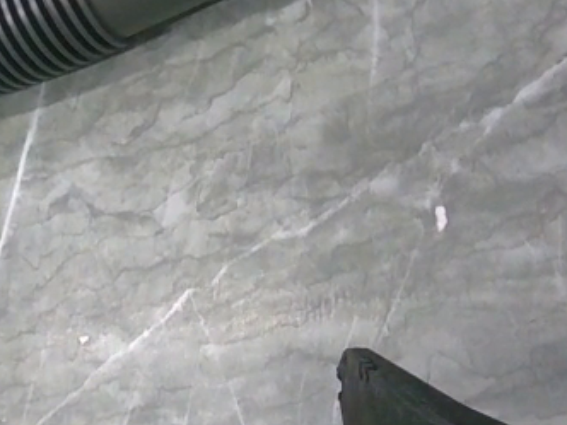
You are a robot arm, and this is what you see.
Q1. Does the gap between the lens and the corrugated hose at column 64, row 14 exceed 0.18 meters? Return JSON.
A1. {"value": true}

Q2. Tell me the distance between the camera and the spot at column 412, row 241. Report lengths in meters. Return JSON.
A2. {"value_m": 0.234}

Q3. Which has the larger distance to the camera, the spot at column 523, row 280 or the spot at column 234, row 12? Return JSON.
A3. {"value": "spot at column 234, row 12"}

Q4. Find the depth of the spot at column 209, row 145. Report lengths in meters. Return JSON.
A4. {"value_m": 0.257}

Q5. From this vantage point, how far off is the spot at column 221, row 75, in meters? Return JSON.
A5. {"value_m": 0.259}

Q6. How far into the scene is the spot at column 19, row 69, counting from the camera, in meters? Return JSON.
A6. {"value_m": 0.248}

Q7. The spot at column 383, row 260 is how far from the camera, in meters? Return JSON.
A7. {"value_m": 0.235}

Q8. Based on this photo, what's the distance between the spot at column 523, row 280 and the corrugated hose at column 64, row 14, in meters? Return JSON.
A8. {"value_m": 0.161}

